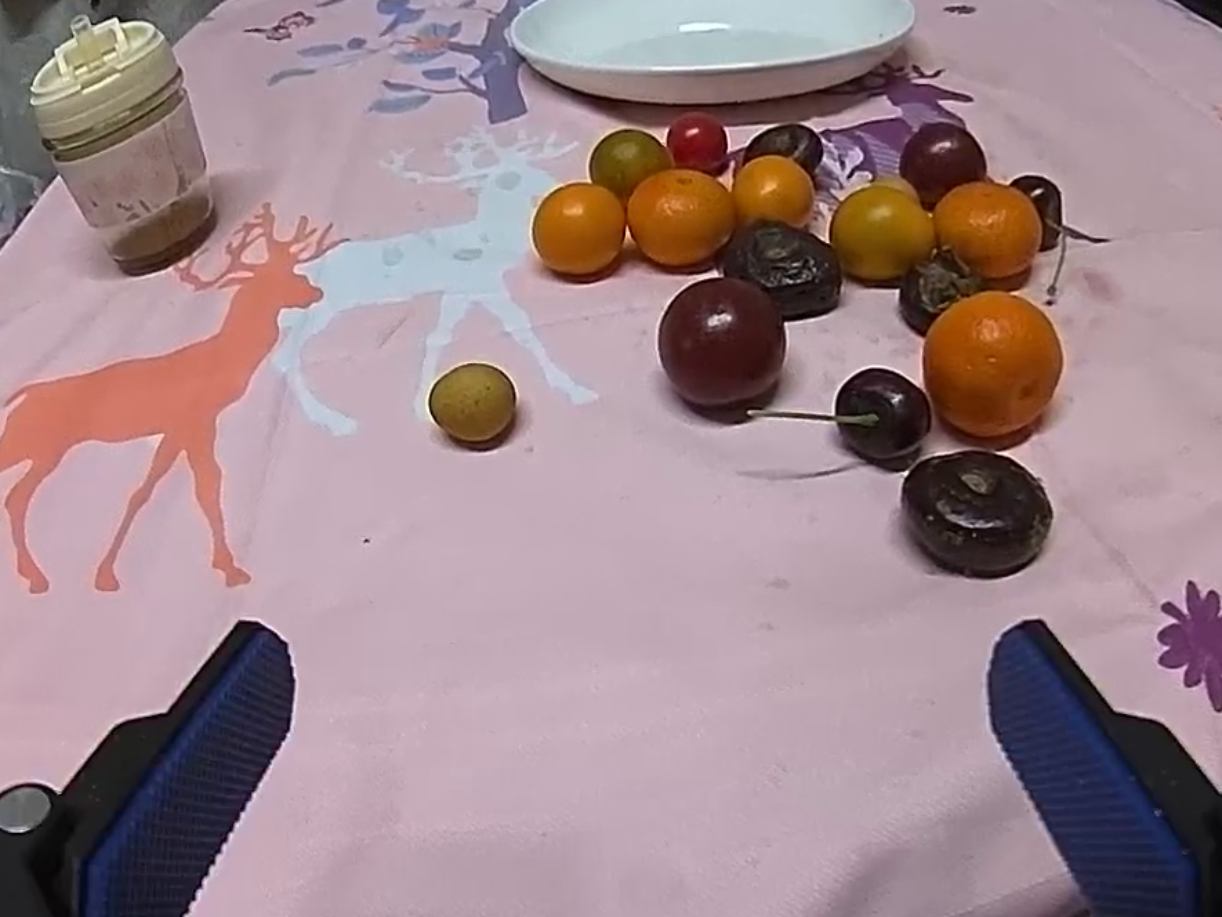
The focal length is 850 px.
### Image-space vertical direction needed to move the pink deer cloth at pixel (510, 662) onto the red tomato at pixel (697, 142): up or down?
up

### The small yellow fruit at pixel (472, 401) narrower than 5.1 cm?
Yes.

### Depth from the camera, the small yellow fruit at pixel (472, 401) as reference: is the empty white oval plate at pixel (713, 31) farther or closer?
farther

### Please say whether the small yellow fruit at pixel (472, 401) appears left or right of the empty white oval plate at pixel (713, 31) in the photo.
left

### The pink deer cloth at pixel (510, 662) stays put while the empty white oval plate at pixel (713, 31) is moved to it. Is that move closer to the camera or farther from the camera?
closer

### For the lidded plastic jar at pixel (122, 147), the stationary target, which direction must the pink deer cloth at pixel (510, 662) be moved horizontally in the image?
left

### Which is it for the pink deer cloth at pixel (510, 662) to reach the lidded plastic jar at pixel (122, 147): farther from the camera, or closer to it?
farther

